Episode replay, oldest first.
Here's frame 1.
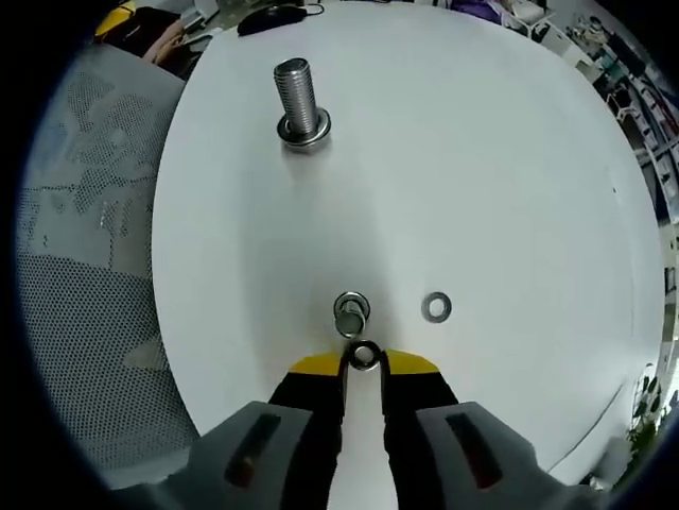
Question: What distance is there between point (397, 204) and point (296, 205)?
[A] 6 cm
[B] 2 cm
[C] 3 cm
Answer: A

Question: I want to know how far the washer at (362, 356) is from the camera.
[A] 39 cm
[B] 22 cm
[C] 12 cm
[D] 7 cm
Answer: C

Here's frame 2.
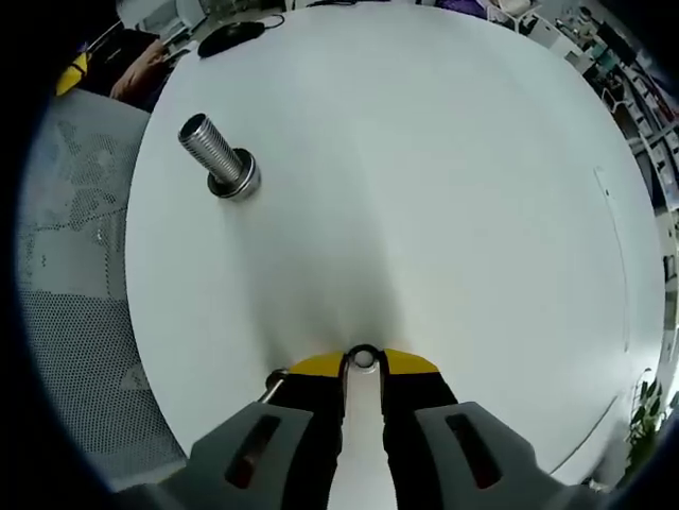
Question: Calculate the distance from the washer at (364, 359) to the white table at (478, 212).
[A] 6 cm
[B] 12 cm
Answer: B

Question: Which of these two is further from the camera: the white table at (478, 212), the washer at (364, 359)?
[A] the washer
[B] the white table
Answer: B

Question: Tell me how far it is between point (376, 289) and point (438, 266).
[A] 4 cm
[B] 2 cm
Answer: A

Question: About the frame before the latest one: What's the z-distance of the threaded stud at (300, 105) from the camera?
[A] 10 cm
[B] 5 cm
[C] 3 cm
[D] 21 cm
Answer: A

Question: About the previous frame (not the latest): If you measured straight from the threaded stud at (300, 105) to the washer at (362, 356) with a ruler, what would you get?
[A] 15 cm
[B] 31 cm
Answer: A

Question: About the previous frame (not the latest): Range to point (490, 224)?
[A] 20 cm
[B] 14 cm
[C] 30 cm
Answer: B

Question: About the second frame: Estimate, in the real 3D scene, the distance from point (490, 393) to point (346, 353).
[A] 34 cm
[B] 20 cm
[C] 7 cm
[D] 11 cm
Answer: D

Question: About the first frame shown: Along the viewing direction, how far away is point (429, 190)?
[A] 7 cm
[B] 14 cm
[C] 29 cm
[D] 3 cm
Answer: B

